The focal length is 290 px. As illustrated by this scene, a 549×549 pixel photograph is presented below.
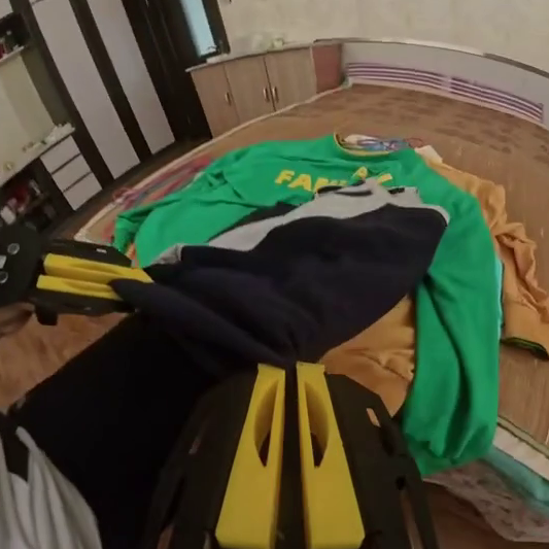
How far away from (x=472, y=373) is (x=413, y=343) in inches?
2.87

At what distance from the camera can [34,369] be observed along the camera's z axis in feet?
4.178

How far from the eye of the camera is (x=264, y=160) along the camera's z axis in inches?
25.91

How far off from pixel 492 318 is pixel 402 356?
0.521 ft

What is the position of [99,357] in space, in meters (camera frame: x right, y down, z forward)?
(-0.217, 0.088, 0.308)

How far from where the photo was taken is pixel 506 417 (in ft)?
0.782

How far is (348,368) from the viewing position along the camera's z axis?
0.279m

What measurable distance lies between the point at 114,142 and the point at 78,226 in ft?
2.845

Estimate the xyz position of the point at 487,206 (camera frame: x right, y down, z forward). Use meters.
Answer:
(0.367, -0.147, 0.437)

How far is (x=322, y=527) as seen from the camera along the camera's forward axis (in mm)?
45

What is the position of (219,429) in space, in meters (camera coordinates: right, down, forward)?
(-0.017, 0.044, 0.075)

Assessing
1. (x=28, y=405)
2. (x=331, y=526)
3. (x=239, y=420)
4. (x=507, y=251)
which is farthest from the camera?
(x=507, y=251)

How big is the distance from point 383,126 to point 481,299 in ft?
3.042

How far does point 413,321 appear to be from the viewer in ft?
0.995

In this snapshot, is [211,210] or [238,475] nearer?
[238,475]

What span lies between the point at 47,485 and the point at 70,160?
296.2 cm

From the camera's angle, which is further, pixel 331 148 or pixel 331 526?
pixel 331 148

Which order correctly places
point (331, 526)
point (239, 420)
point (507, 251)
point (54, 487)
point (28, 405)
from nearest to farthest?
point (331, 526) < point (239, 420) < point (54, 487) < point (28, 405) < point (507, 251)

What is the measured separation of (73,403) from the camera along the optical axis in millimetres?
261

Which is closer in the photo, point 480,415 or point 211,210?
point 480,415

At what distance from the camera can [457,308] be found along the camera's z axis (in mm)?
307

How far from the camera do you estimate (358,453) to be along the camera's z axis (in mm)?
65

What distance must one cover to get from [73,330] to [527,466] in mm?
1866
